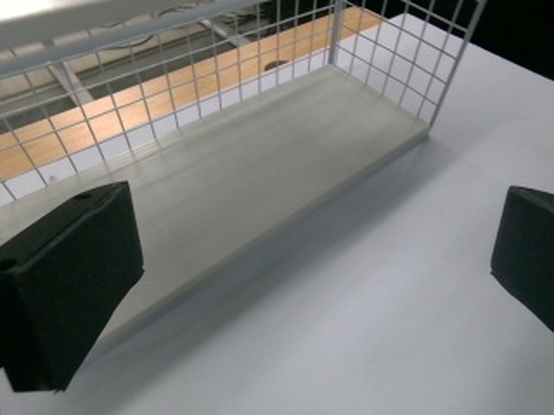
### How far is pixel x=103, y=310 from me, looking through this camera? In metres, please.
Its depth is about 0.075 metres.

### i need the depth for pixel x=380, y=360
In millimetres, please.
Depth: 250 millimetres.

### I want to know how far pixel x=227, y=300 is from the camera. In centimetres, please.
Looks like 27.6 centimetres.

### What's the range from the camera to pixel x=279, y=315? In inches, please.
Somewhere near 10.6 inches.

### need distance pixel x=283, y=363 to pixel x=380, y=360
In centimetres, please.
Straight line: 6.5 centimetres.

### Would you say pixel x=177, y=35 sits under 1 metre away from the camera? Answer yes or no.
No.

